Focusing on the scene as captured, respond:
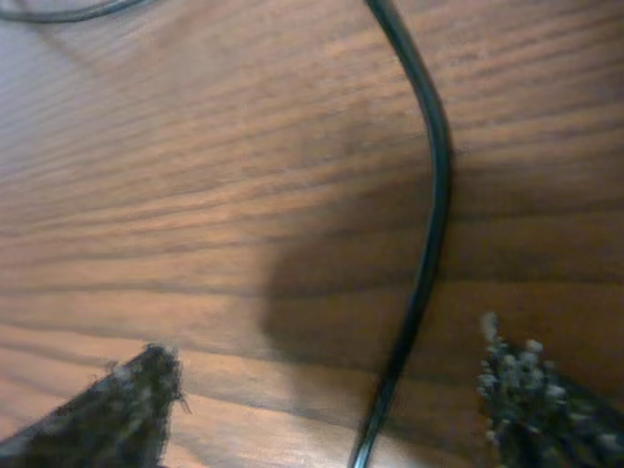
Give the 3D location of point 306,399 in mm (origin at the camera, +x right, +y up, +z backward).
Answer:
(-2, -47, -119)

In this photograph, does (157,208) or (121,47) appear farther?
(121,47)

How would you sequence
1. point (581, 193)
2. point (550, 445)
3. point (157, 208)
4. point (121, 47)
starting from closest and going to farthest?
point (550, 445) → point (581, 193) → point (157, 208) → point (121, 47)

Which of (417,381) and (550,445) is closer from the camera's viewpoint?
(550,445)

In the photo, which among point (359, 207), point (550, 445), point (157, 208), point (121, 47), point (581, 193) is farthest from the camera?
point (121, 47)

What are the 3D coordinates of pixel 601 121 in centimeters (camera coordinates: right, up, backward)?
(6.7, 2.6, -9.5)

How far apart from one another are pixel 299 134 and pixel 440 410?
88 millimetres

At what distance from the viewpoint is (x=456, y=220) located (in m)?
0.107

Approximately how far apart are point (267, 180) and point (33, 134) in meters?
0.139

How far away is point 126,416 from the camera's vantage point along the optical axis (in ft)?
0.250

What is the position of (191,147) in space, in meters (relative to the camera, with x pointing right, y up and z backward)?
(-0.043, 0.031, -0.153)

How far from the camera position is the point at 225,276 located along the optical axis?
0.138 metres

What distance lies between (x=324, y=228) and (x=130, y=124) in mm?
99

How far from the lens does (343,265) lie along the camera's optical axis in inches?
4.70

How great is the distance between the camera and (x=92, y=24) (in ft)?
0.630

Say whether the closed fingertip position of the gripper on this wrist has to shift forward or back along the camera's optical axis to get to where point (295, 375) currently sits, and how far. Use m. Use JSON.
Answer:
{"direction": "forward", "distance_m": 0.027}

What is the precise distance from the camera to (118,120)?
174 mm

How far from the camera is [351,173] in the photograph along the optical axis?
4.82 inches

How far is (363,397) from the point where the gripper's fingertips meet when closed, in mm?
22

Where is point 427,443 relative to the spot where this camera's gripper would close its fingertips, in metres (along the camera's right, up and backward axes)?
(0.026, -0.017, -0.008)

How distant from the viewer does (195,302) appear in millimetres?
142

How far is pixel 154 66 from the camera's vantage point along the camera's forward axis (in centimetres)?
16.9

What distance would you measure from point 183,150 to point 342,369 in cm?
9.6

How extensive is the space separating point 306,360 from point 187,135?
91mm

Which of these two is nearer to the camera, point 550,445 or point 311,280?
point 550,445

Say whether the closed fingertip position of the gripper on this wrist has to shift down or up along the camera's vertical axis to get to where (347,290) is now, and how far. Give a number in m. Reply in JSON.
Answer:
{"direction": "up", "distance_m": 0.019}

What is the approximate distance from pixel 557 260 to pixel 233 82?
0.380 ft
